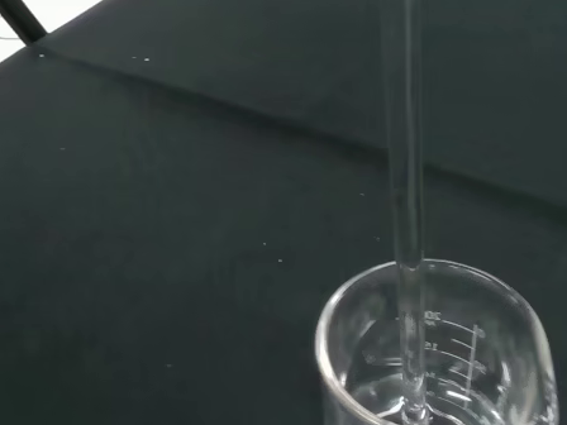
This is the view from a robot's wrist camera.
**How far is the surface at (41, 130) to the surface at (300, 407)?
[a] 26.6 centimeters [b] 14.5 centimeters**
[a]

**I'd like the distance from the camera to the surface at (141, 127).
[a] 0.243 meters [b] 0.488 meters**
[b]

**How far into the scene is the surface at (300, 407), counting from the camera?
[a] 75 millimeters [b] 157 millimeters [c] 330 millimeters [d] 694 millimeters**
[c]

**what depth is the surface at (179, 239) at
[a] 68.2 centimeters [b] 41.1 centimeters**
[b]

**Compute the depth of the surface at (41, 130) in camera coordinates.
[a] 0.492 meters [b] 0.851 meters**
[a]

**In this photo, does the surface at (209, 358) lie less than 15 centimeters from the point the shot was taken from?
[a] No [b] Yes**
[a]

